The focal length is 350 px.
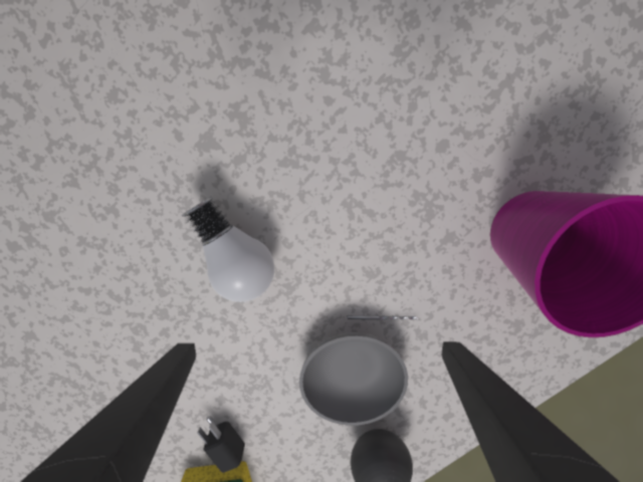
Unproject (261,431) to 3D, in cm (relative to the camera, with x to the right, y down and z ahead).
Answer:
(-5.9, 18.8, 34.2)

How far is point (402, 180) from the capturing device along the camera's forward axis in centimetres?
26.4

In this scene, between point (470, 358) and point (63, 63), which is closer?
point (470, 358)

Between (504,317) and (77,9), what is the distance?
1.293 feet

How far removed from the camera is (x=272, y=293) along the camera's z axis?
0.294 m

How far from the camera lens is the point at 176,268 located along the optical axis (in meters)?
0.286

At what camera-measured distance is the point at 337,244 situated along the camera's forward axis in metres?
0.281

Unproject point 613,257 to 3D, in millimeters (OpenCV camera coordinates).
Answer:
(200, 11, 238)

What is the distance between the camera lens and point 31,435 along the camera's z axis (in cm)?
34.2

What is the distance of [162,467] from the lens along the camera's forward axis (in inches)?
14.06

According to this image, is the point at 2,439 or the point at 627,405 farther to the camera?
the point at 627,405

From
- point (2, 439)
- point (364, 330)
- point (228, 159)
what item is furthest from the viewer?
point (2, 439)

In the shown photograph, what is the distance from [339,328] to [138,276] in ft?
0.575

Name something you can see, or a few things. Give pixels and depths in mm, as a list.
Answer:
- bulb (231,255): 238 mm
- cup (581,259): 258 mm
- charger (222,445): 313 mm
- bowl (353,379): 318 mm
- ball (381,458): 298 mm

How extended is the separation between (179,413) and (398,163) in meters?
0.306

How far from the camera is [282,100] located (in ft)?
0.807

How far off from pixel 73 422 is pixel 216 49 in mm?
364

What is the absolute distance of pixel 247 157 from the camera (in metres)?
0.258
